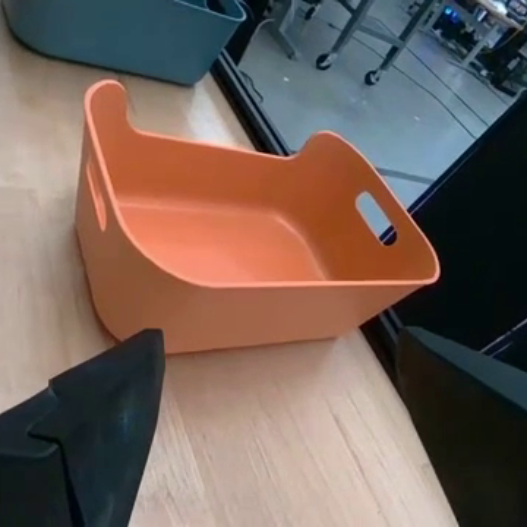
**How far do the fingertips need to slide left or right to match up with the teal bin near (158, 38)? (in centimeters)**
Left by 8.0 cm

**how far in front of the tool tip is the orange bin near (237, 258), along the approach
(in centimeters)**
About 21.1 cm

**For alignment with the orange bin near (237, 258), is a left correction of the hand required?**
Yes

**What is the forward (approach-axis) distance from the jaw tips to the teal bin near (158, 38)? (in centimeters)**
About 35.1 cm

